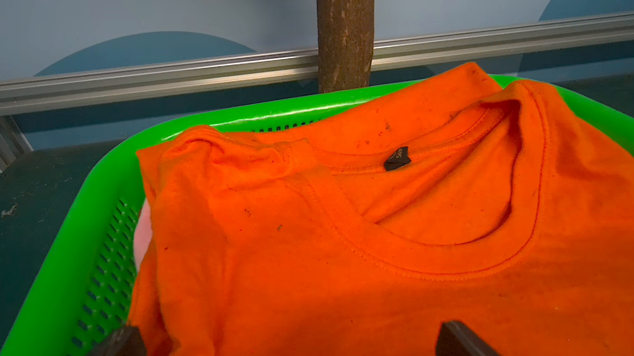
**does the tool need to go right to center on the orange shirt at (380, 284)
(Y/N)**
Y

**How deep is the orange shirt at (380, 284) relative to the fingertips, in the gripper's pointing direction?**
1.8 in

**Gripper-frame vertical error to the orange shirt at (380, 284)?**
1.7 in down

